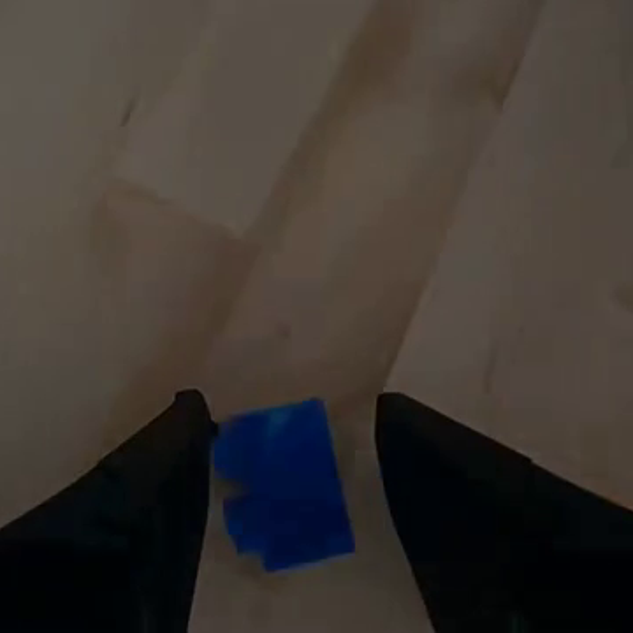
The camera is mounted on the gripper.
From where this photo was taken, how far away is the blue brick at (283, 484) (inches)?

4.7

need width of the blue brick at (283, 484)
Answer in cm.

2.5

